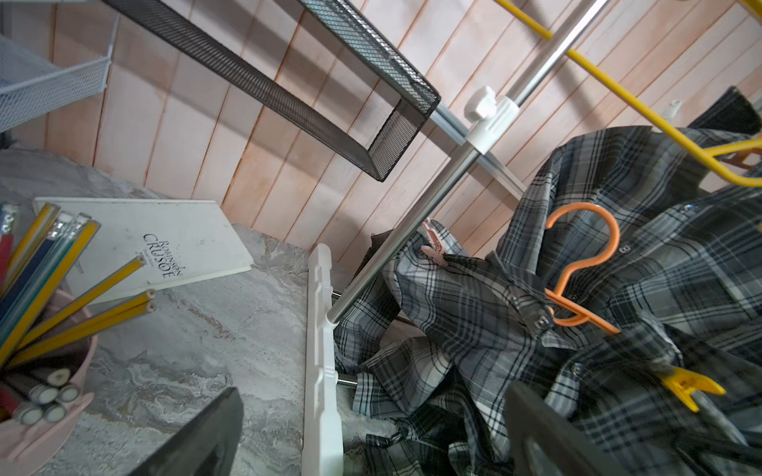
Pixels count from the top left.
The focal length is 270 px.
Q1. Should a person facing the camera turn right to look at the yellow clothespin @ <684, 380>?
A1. no

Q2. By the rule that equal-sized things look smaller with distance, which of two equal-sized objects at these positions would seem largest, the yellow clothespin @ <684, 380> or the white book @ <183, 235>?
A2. the yellow clothespin

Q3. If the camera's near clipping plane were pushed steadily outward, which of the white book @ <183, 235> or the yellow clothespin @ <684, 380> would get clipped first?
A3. the yellow clothespin

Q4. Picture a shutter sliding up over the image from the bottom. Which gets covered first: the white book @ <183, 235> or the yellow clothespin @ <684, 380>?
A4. the yellow clothespin

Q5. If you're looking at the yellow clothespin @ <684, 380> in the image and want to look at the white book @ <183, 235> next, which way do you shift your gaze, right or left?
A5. left

